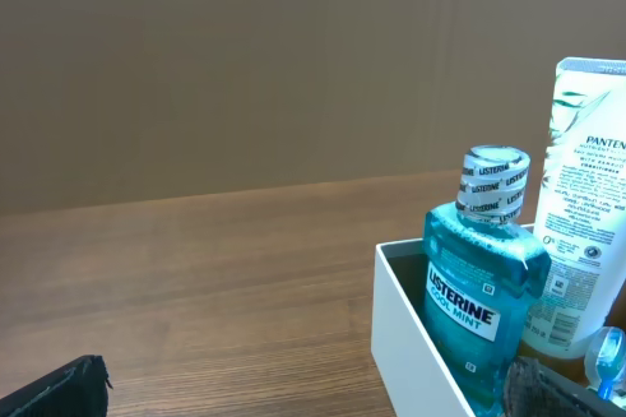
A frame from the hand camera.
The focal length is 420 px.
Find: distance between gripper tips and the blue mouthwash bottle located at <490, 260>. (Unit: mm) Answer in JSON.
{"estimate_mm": 154}
